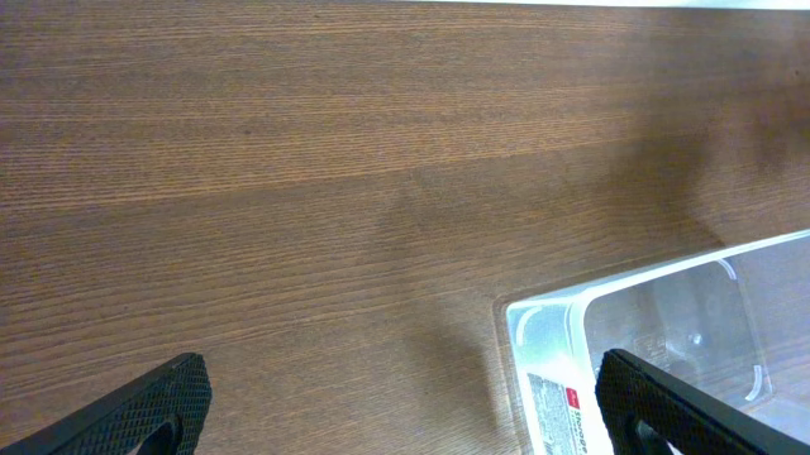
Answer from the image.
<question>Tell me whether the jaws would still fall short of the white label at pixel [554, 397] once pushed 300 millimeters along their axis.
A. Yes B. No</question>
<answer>B</answer>
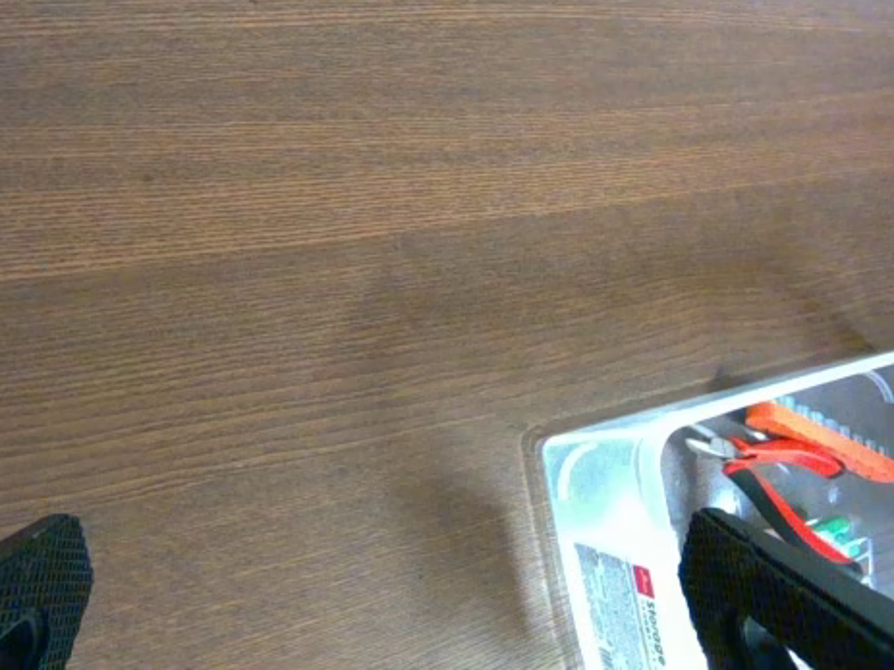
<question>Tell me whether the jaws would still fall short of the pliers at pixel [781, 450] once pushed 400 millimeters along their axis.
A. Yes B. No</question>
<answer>B</answer>
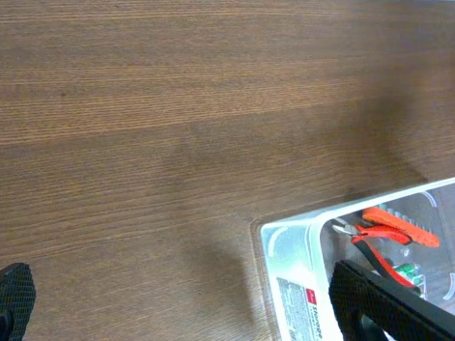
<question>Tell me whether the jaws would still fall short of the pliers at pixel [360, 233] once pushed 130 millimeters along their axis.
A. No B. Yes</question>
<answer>B</answer>
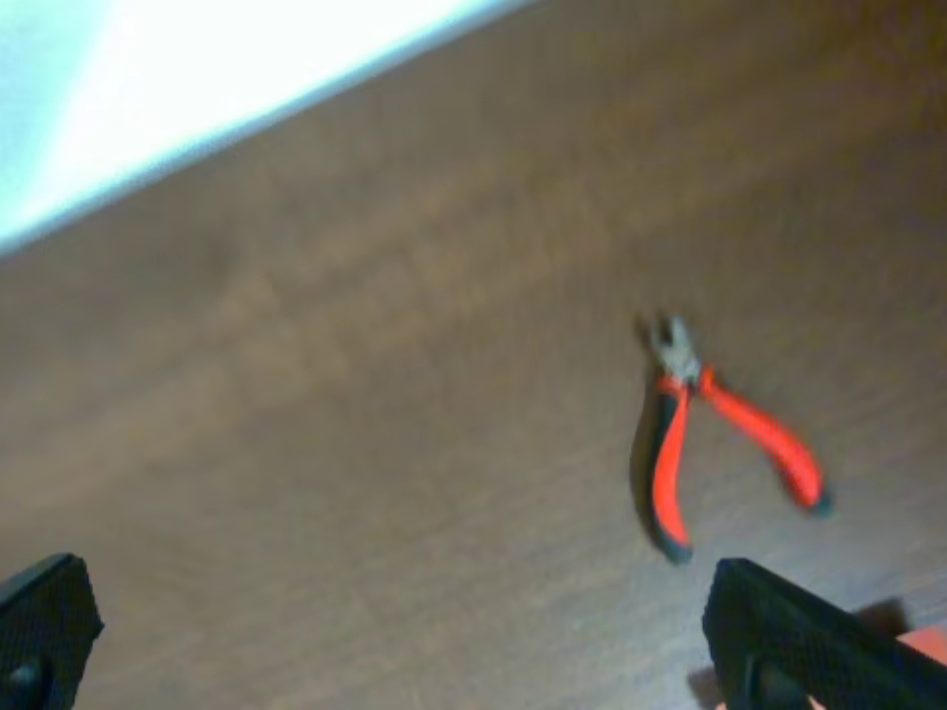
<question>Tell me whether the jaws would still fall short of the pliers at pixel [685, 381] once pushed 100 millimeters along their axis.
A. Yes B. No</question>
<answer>A</answer>
